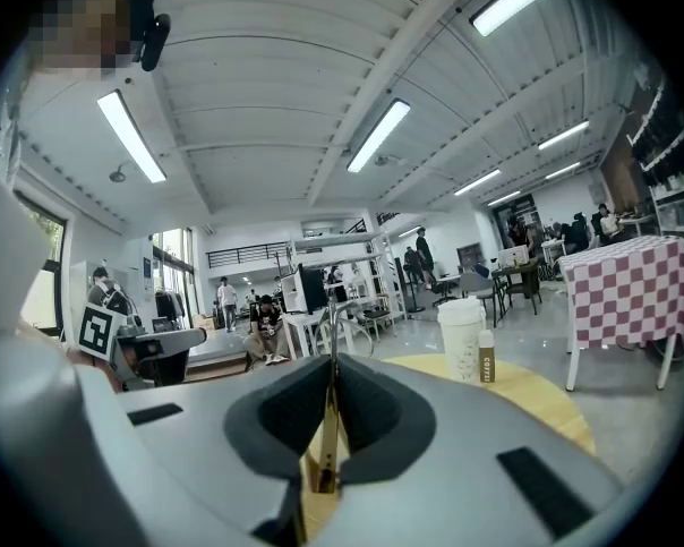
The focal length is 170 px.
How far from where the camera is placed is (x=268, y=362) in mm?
2362

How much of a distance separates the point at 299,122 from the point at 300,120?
0.035 m

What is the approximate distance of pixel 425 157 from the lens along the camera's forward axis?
2.649 meters

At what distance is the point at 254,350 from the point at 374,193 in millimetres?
4040

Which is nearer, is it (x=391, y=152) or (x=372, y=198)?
(x=391, y=152)

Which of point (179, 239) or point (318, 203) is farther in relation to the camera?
point (179, 239)

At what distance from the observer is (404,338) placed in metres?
2.405

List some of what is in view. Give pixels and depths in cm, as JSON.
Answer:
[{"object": "cup", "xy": [462, 339], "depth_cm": 24.9}]

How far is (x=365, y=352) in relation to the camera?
7.282 ft

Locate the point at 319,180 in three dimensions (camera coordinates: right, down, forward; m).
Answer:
(-0.358, -1.544, 2.617)

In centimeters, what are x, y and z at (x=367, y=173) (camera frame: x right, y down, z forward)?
(49.1, -187.8, 294.7)

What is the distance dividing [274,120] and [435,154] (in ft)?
8.902

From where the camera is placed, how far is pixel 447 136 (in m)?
2.079

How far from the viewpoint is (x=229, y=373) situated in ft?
6.188

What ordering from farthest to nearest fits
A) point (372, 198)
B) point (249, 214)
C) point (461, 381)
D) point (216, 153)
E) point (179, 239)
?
1. point (179, 239)
2. point (372, 198)
3. point (249, 214)
4. point (216, 153)
5. point (461, 381)

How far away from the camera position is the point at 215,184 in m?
2.081

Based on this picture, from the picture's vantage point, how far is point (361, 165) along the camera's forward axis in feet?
6.981

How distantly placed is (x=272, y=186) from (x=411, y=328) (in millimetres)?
3395
